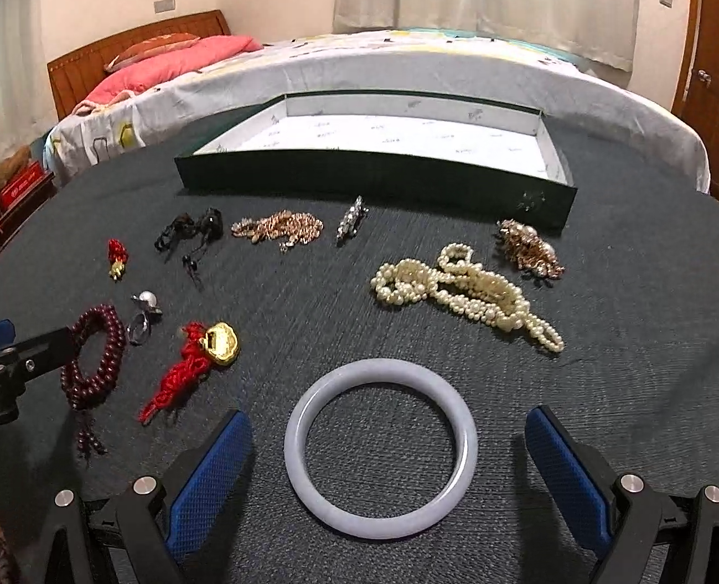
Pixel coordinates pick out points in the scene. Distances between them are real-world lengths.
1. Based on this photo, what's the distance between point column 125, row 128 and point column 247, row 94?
452 mm.
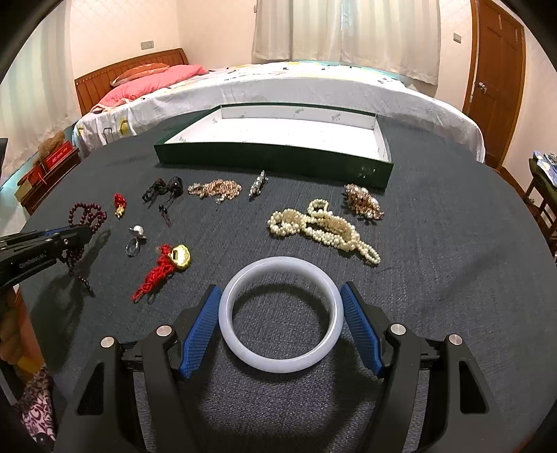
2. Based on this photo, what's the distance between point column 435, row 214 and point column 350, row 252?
122 mm.
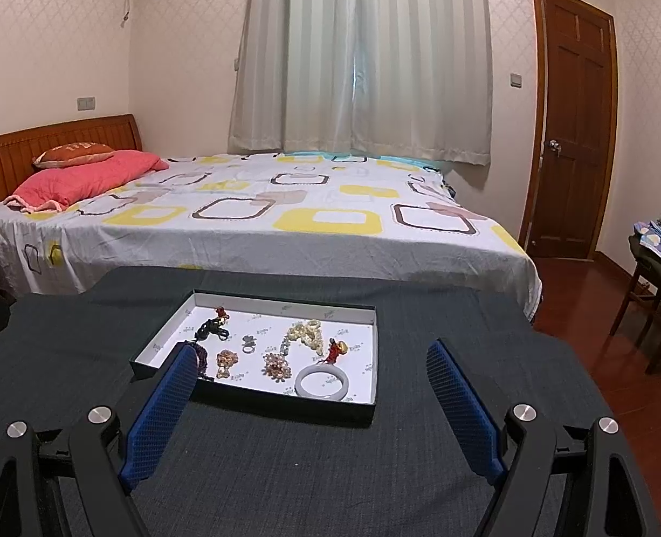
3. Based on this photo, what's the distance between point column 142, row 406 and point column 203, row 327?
446 mm.
